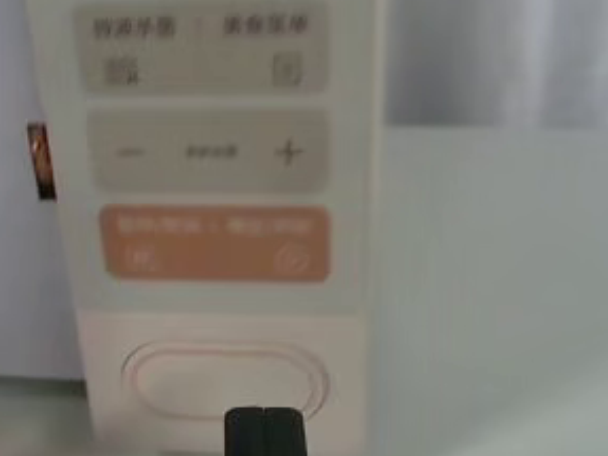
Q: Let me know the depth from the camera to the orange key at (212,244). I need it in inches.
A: 8.5 in
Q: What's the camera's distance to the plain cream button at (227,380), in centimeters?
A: 23.5 cm
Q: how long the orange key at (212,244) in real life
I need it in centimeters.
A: 5.9 cm
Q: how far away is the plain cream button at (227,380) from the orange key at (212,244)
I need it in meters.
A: 0.046 m
